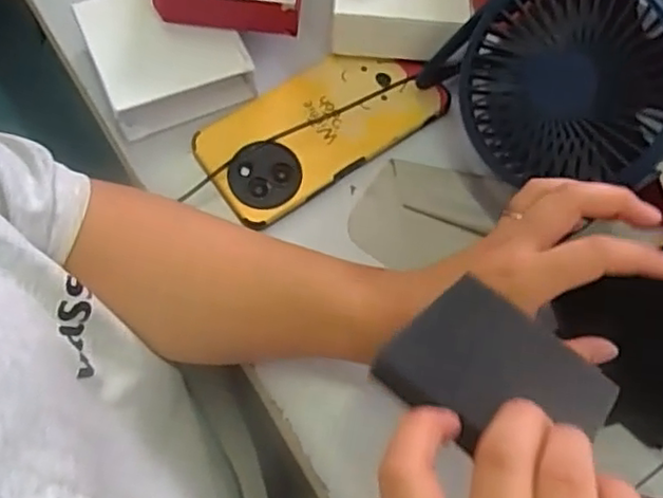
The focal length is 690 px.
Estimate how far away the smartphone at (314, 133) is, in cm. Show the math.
Edges: (187, 198), (401, 62)
Actual size parallel to the image plane ≈ 16.8 cm
Size in the image = √((401 - 187)² + (198 - 62)²) = 254 px
Distance = focal length × actual size / size in the image = 690 × 16.8 / 254 = 45.6 cm
